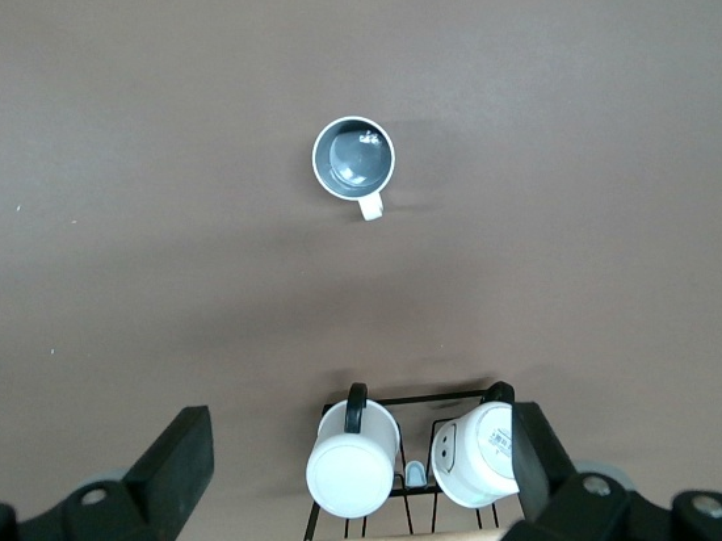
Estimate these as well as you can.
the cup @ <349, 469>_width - 79 mm
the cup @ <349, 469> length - 119 mm
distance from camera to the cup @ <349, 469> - 499 mm
